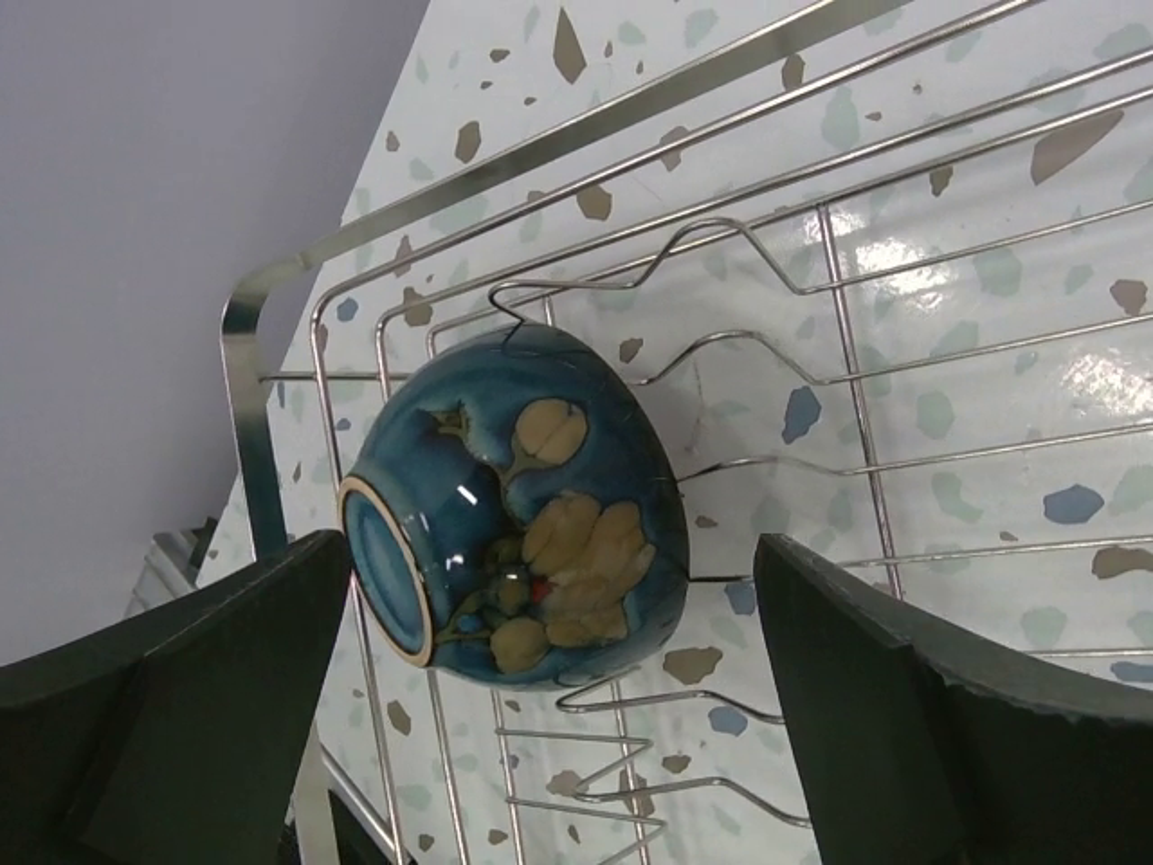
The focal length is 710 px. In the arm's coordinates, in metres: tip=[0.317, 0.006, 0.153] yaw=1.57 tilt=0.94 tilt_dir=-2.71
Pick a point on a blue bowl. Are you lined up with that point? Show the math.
Blue bowl: at (523, 532)
Going straight down, the gripper lands at: (636, 528)
Gap right in the image ≈ -0.023 m
Gap up in the image ≈ -0.001 m
Image right, in the arm's axes = (cos(yaw), sin(yaw)) = (cos(1.57), sin(1.57)) = (0.001, 1.000)
Image up, in the arm's axes = (-sin(yaw), cos(yaw)) = (-1.000, 0.001)
Move = gap right × image right + gap up × image up = -0.023 × (0.001, 1.000) + (-0.001) × (-1.000, 0.001) = (0.001, -0.023) m
Target = tip + move = (0.317, 0.006) + (0.001, -0.023) = (0.318, -0.017) m
Length of the move = √(0.001² + (-0.023)²) = 0.023 m
Lined up (within 0.02 m)? 0.023 ≥ 0.02, so no
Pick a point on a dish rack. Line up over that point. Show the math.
Dish rack: at (245, 379)
Going straight down, the gripper lands at: (636, 528)
Gap right in the image ≈ -0.144 m
Gap up in the image ≈ 0.042 m
Image right, in the arm's axes = (cos(yaw), sin(yaw)) = (cos(1.57), sin(1.57)) = (0.001, 1.000)
Image up, in the arm's axes = (-sin(yaw), cos(yaw)) = (-1.000, 0.001)
Move = gap right × image right + gap up × image up = -0.144 × (0.001, 1.000) + 0.042 × (-1.000, 0.001) = (-0.042, -0.144) m
Target = tip + move = (0.317, 0.006) + (-0.042, -0.144) = (0.275, -0.138) m
Length of the move = √((-0.042)² + (-0.144)²) = 0.150 m
Lined up before moving (within 0.02 m)? 0.150 ≥ 0.02, so no
